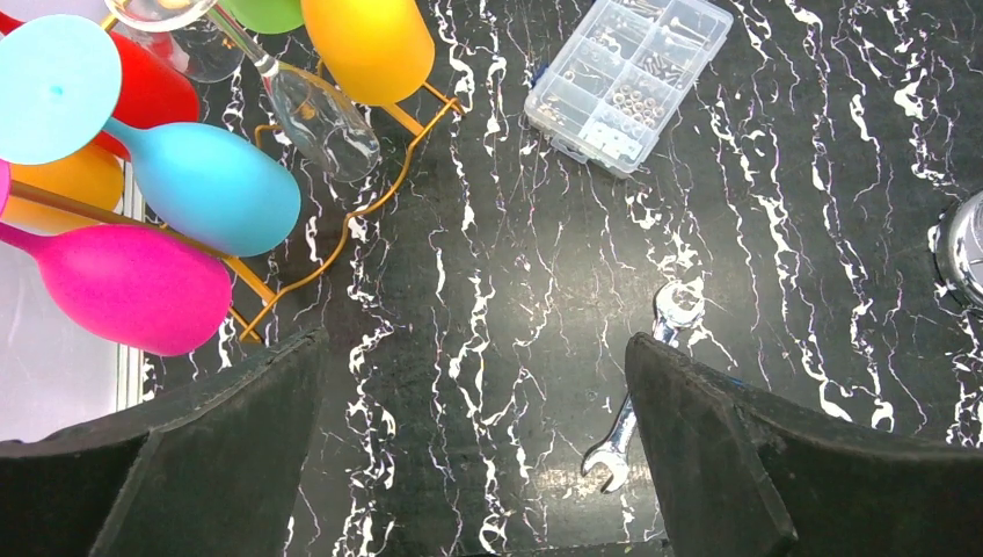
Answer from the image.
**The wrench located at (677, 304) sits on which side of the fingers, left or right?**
right

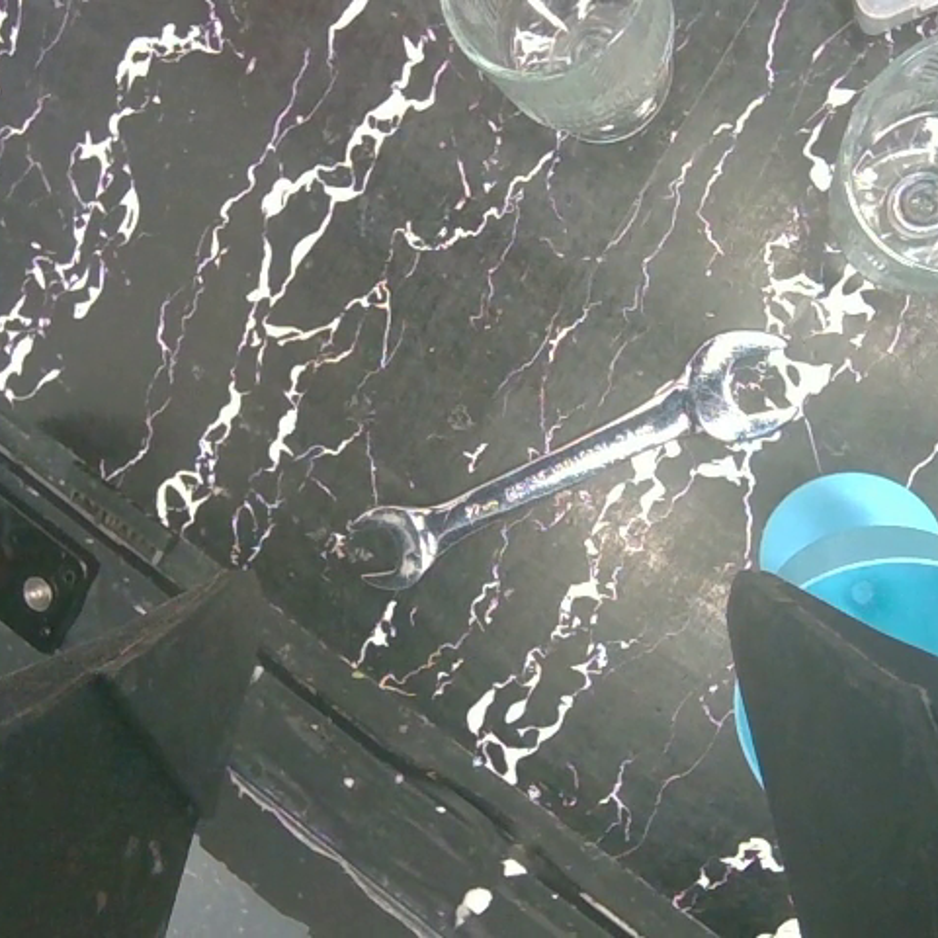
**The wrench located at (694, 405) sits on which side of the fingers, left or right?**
right

